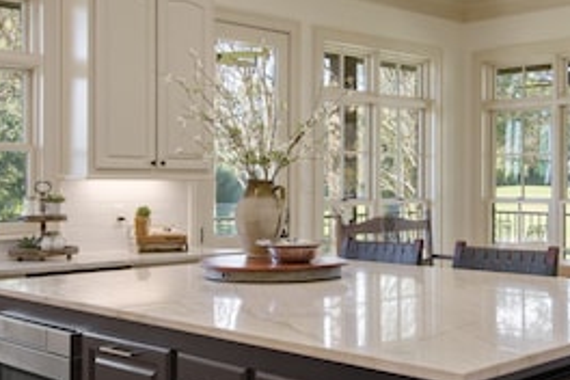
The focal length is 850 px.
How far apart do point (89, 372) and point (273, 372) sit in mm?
824

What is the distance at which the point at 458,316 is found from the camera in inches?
88.3

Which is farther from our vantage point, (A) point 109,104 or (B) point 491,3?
(B) point 491,3

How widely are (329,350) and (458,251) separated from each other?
6.03ft

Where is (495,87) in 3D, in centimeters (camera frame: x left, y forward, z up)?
(-193, 761, 94)

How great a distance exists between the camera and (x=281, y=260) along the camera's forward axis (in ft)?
10.5

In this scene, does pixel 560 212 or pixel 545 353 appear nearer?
pixel 545 353

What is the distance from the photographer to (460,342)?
6.14 ft

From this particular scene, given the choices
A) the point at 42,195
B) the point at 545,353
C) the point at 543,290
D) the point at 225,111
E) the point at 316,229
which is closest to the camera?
the point at 545,353

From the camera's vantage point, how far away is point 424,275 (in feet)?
10.8

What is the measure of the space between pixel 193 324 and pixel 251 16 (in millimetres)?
4105

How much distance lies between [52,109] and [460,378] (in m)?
3.91

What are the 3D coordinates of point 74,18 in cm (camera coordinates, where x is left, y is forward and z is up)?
(120, 493, 99)

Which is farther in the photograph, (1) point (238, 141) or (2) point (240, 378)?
(1) point (238, 141)

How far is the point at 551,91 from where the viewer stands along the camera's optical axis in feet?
23.4

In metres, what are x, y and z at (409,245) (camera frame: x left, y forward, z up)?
(-0.60, 4.03, -0.26)

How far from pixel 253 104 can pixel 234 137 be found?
2512mm

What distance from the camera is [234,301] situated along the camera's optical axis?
261 centimetres

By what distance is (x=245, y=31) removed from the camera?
6.03 meters

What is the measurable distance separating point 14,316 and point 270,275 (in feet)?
2.94

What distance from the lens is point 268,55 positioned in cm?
618

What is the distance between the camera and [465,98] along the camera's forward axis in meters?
7.64

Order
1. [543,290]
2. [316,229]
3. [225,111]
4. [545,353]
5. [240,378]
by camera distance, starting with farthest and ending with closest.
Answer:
1. [316,229]
2. [225,111]
3. [543,290]
4. [240,378]
5. [545,353]
